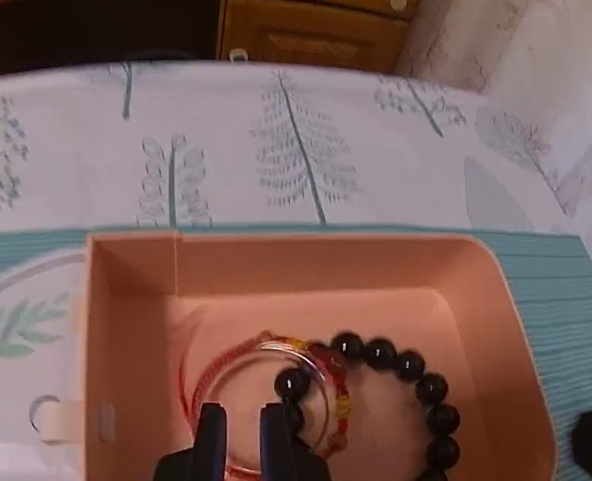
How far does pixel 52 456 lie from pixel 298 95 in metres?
0.274

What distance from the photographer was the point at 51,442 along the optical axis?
146 millimetres

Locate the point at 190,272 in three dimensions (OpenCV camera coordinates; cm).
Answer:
(-4.4, 1.3, 18.2)

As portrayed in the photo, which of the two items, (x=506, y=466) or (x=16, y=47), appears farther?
(x=16, y=47)

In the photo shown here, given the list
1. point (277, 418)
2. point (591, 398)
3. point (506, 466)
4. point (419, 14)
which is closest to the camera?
point (277, 418)

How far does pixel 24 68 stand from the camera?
686 mm

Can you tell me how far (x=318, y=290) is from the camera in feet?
0.698

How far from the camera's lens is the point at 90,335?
0.135 meters

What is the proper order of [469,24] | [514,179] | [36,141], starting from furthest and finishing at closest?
[469,24], [514,179], [36,141]

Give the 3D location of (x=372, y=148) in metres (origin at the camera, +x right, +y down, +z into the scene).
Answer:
(0.052, -0.062, 0.293)

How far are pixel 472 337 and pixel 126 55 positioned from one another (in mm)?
754

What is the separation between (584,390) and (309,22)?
708mm

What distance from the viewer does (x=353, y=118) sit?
31.0cm

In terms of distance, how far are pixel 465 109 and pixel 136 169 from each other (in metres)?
0.276

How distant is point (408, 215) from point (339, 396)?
13.5 centimetres

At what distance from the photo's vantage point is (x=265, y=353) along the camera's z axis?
19.0cm

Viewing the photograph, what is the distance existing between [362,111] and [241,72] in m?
0.093

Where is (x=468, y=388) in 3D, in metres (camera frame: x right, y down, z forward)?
(0.088, 0.071, 0.202)

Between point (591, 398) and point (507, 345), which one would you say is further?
point (591, 398)

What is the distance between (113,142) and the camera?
251 mm

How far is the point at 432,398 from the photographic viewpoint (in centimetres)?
18.4

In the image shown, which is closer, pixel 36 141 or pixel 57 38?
pixel 36 141

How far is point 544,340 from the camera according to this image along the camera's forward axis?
0.762 feet
